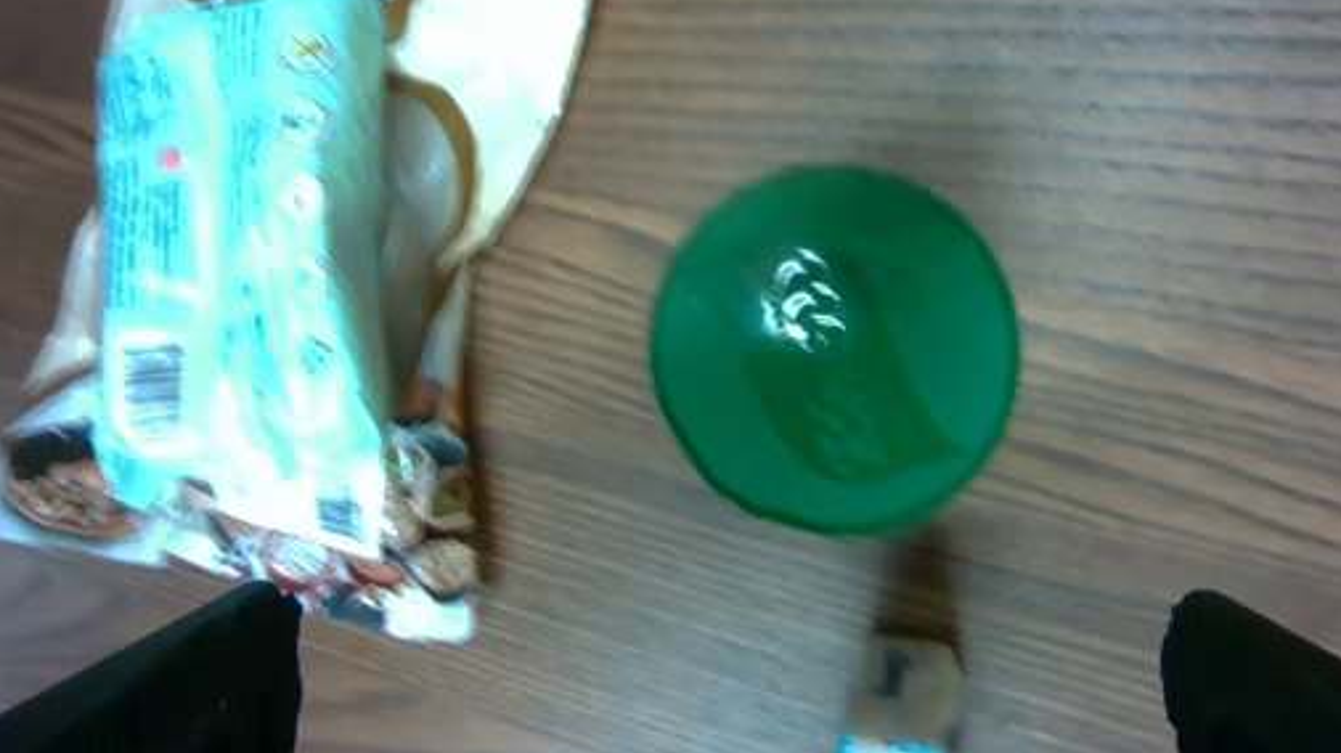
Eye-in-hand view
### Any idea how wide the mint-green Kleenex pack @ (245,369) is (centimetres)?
6.4cm

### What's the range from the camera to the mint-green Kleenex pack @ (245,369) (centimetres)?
19.6cm

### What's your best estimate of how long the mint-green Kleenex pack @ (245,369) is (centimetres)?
13.8cm

